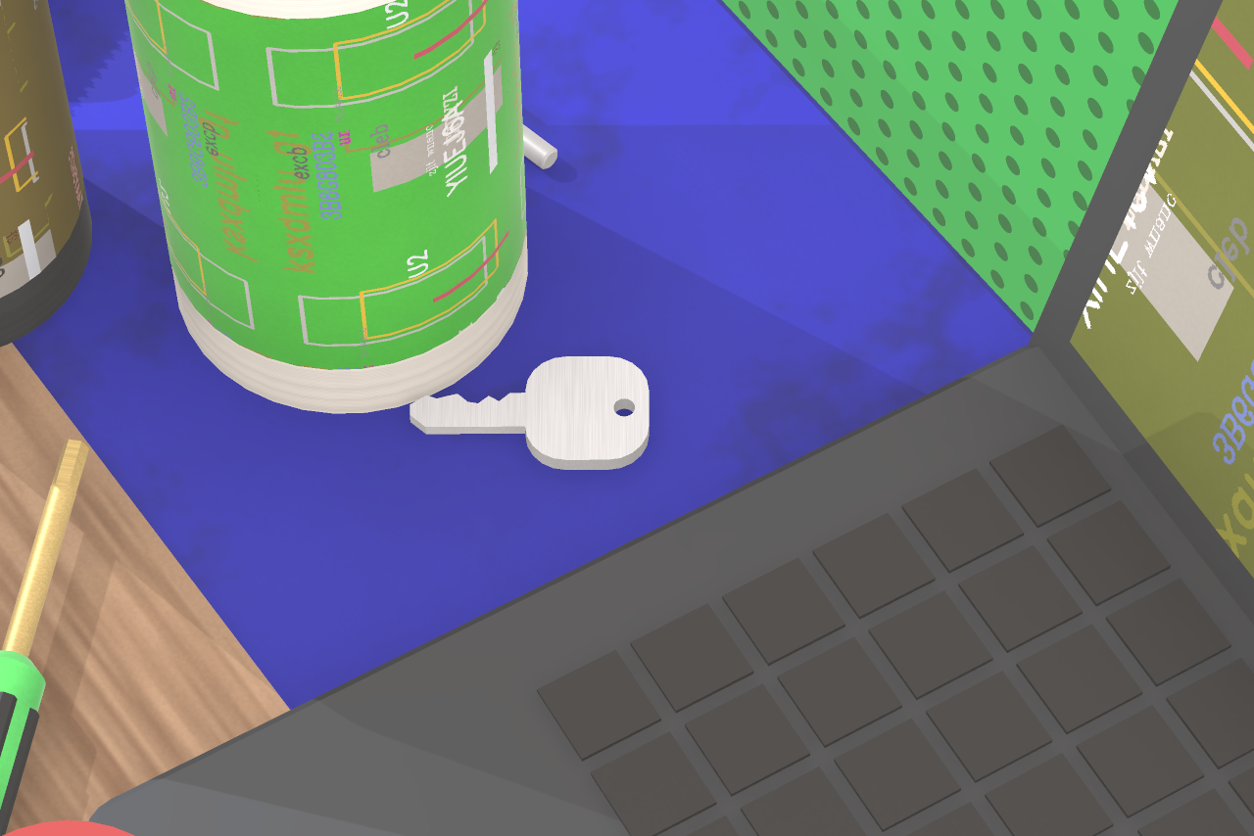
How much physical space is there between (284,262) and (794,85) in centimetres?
13.1

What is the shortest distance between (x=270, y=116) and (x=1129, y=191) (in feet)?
0.50

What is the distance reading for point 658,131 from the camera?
0.76 metres

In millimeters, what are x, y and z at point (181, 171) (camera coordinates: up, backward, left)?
(44, -679, 79)

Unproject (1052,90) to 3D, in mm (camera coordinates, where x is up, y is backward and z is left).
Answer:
(101, -1186, -132)

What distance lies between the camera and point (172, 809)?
0.67m

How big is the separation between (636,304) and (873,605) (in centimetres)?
8.7

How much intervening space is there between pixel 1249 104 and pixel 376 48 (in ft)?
0.48

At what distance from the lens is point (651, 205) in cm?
75.1

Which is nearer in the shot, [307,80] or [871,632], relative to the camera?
[307,80]

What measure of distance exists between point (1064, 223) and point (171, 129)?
59.7 cm

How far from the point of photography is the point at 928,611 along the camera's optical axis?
0.69 m

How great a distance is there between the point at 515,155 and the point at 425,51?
5.9 centimetres

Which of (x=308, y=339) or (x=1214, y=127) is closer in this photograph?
(x=1214, y=127)

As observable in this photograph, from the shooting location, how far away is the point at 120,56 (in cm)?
77.2

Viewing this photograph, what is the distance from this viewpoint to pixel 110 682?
27.24 inches

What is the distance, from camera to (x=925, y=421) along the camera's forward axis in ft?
2.32

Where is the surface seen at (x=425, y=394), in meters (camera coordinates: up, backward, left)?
(0.004, -0.726, 0.038)

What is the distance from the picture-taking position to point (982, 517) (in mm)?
695

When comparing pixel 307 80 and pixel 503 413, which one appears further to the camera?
pixel 503 413

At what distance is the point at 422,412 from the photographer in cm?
72.1
